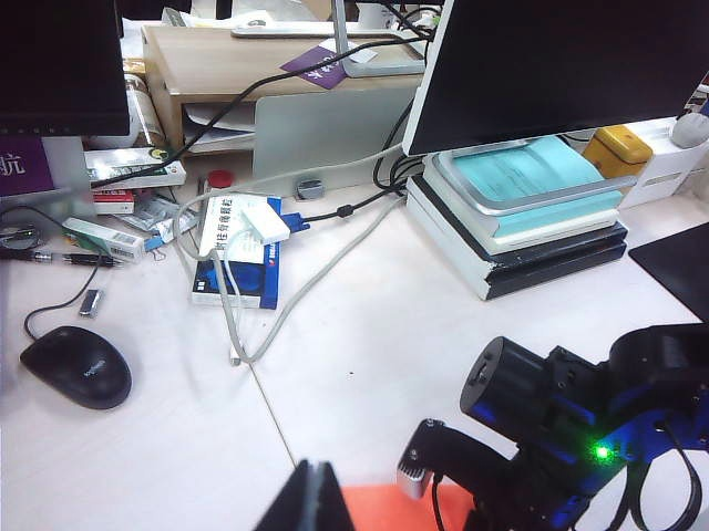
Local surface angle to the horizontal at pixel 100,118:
78°
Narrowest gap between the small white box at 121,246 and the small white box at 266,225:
12.5 centimeters
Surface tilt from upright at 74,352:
82°
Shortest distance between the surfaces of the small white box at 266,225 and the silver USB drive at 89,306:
18.5 centimeters
